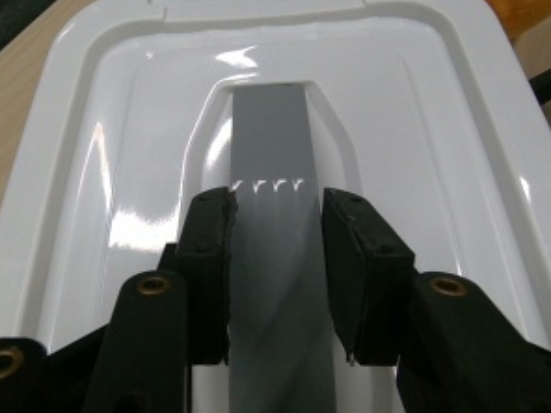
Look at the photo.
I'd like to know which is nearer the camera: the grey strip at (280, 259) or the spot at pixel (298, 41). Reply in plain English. For the grey strip at (280, 259) versus the spot at pixel (298, 41), closer to the camera is the grey strip at (280, 259).
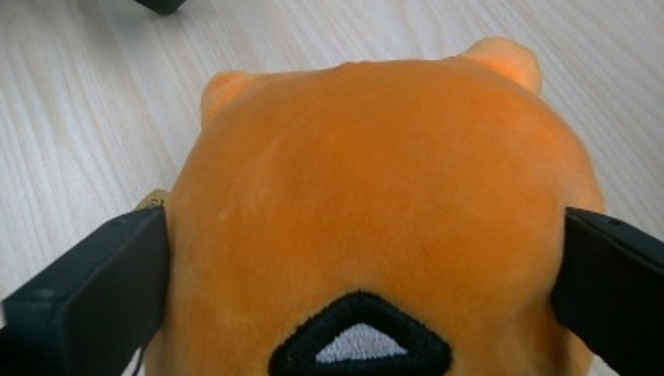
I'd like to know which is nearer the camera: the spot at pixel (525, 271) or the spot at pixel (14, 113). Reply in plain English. For the spot at pixel (525, 271) versus the spot at pixel (14, 113), closer to the camera is the spot at pixel (525, 271).
